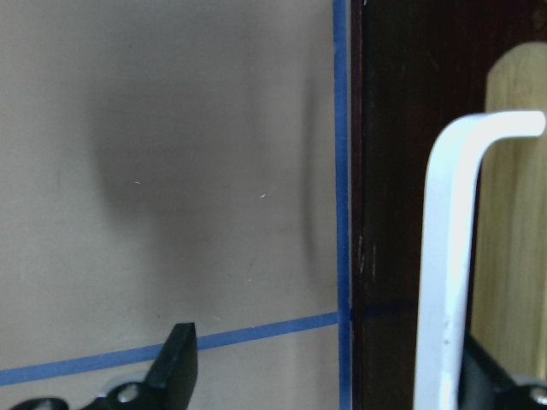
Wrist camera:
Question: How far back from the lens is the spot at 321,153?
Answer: 10.8 inches or so.

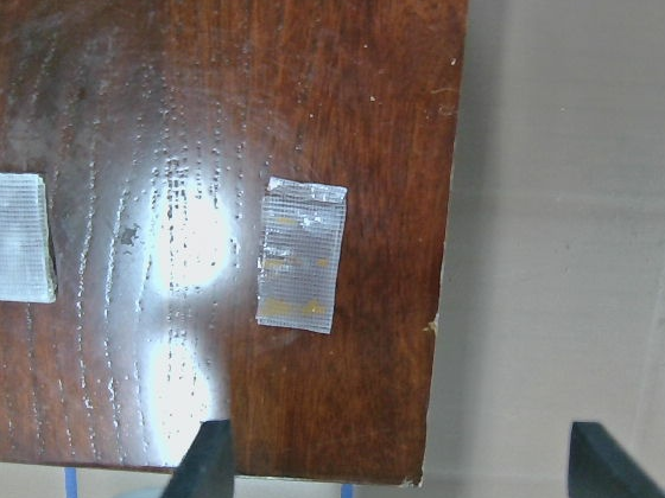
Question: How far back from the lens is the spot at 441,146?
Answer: 8.4 inches or so.

